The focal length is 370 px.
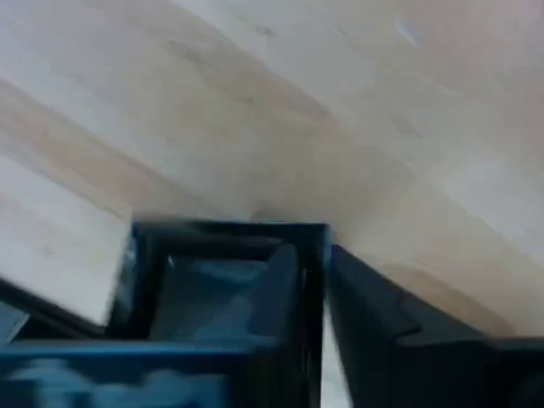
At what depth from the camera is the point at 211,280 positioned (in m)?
0.10

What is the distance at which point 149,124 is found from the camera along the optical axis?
3.85 inches

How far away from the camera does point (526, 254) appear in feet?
0.32

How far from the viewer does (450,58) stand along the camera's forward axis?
72 millimetres

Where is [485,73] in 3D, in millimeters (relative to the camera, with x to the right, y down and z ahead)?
(43, -26, 72)

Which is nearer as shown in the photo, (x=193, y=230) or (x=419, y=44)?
(x=419, y=44)

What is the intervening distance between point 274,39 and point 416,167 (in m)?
0.04

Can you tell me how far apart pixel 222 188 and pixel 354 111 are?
0.141 ft

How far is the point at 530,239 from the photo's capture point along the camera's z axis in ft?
0.30

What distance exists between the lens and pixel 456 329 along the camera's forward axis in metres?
0.06

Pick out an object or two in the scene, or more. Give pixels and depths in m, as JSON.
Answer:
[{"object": "small black square mini plate", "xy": [220, 263], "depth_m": 0.104}]

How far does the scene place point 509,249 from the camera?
96 millimetres

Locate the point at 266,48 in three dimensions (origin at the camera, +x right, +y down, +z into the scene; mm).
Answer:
(-1, -34, 79)

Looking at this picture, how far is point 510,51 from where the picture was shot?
0.226ft

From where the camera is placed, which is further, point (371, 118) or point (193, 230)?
point (193, 230)

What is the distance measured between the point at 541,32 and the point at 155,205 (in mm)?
104

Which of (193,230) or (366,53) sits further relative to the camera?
(193,230)

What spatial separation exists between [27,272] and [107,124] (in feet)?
0.31
